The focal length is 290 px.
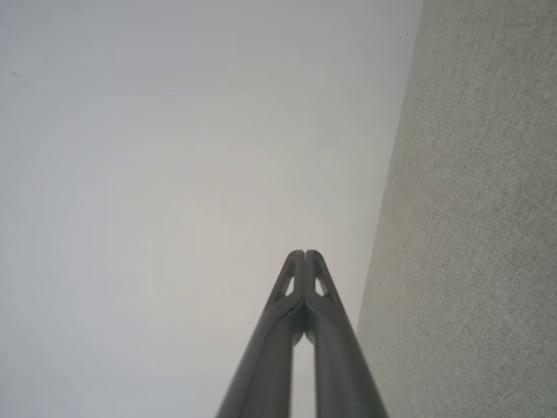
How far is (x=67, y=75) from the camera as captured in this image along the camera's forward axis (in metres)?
0.484

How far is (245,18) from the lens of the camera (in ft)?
1.490

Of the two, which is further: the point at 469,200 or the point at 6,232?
the point at 6,232

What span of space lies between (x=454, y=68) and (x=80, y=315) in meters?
0.847

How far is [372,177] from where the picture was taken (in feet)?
1.832

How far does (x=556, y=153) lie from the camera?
120 mm

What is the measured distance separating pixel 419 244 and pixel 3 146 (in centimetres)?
70.3

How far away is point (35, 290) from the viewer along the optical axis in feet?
2.157

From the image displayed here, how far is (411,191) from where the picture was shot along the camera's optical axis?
0.284 m

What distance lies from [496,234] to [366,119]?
1.331ft

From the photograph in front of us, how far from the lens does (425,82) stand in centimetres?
26.5

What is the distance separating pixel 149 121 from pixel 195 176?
4.74 inches

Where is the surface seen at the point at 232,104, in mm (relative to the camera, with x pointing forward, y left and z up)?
(502, 79, 181)

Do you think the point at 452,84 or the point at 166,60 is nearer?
the point at 452,84

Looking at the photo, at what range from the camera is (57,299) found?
26.31 inches

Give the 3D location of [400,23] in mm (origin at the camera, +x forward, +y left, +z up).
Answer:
(450, -202, 308)

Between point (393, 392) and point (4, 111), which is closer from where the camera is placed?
point (393, 392)

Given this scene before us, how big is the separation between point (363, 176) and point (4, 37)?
2.122 feet

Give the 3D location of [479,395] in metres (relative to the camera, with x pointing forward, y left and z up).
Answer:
(0.174, -0.132, -0.123)

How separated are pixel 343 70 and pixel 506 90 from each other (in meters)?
0.376

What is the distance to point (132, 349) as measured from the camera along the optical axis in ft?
2.439

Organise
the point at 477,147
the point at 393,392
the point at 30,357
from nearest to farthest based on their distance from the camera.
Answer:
the point at 477,147 < the point at 393,392 < the point at 30,357

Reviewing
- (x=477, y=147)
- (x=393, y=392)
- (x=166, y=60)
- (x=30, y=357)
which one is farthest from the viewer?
(x=30, y=357)
